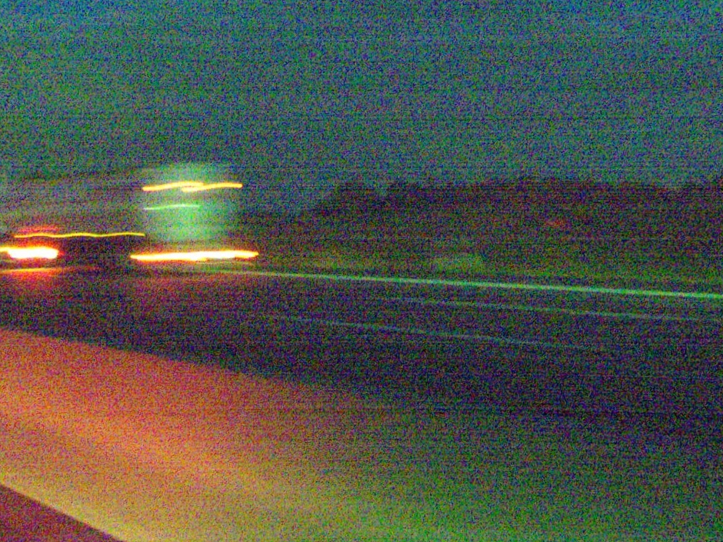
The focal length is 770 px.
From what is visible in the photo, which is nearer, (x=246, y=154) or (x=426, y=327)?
(x=426, y=327)

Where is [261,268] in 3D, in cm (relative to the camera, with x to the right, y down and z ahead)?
(-303, -9, 2305)

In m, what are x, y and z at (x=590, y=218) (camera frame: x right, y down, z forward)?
(8.77, -1.98, 29.61)

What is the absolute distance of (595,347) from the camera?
31.1 feet

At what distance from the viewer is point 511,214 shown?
34158 mm

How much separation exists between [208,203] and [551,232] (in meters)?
13.5

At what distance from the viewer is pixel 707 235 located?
2499 cm

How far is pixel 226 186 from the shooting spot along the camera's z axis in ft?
72.7

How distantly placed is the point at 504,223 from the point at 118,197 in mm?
15545

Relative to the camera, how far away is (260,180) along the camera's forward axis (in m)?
22.8

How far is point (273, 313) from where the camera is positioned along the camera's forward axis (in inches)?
535

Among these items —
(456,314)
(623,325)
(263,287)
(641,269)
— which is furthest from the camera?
(641,269)

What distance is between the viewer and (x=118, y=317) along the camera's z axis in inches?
532

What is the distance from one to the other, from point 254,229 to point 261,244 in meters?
0.56

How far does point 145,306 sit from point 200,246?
22.8 ft

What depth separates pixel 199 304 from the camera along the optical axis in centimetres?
1540

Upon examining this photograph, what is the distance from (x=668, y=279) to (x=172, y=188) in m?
14.0

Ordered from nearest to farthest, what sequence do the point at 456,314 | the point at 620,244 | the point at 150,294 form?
the point at 456,314, the point at 150,294, the point at 620,244

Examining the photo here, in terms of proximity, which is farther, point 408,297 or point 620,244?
point 620,244

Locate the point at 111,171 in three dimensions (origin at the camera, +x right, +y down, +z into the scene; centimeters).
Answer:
(-822, -317, 2488)

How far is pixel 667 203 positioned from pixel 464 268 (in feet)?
35.2

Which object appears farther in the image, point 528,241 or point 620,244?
point 528,241

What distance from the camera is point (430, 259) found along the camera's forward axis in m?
29.2
